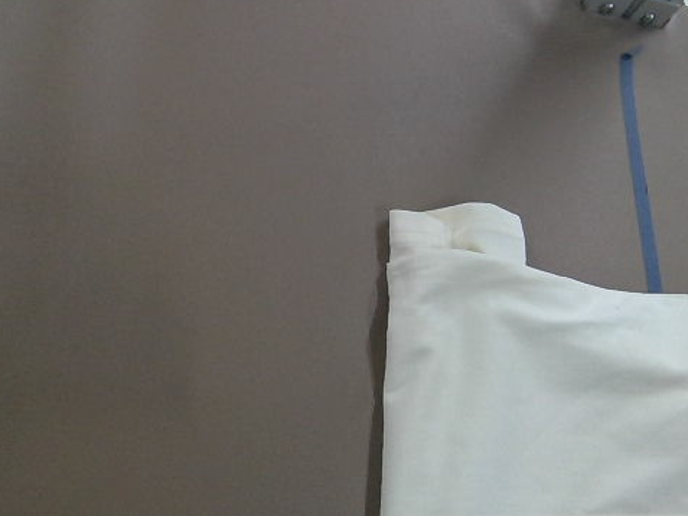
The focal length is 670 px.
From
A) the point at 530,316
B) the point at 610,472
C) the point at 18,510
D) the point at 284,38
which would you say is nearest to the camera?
the point at 18,510

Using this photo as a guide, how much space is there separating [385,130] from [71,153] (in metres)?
0.169

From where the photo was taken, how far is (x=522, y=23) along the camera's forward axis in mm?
447

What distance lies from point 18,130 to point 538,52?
1.034ft

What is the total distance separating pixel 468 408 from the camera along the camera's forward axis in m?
0.328

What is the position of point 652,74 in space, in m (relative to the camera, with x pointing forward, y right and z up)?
(0.460, 0.207, 0.124)

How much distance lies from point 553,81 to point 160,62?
0.796ft

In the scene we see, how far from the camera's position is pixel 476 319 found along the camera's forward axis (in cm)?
35.0

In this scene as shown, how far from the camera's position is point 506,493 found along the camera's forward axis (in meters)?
0.314

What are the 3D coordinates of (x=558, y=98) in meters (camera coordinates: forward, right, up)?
(0.429, 0.135, 0.100)

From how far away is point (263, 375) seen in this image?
30.9 centimetres

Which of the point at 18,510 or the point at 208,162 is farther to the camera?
the point at 208,162

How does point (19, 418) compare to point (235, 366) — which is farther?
point (235, 366)

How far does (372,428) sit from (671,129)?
0.949ft

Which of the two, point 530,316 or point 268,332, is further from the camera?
point 530,316

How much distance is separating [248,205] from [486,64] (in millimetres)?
186

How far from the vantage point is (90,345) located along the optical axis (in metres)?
0.294

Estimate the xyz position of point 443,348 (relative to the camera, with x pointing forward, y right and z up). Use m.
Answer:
(0.338, 0.050, -0.045)

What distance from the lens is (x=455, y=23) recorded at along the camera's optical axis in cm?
43.2

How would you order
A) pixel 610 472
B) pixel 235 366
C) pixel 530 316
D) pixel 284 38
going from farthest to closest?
pixel 284 38 → pixel 530 316 → pixel 610 472 → pixel 235 366

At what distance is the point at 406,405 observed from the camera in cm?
32.0

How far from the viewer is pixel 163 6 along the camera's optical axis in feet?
1.242

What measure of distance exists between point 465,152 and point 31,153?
233mm
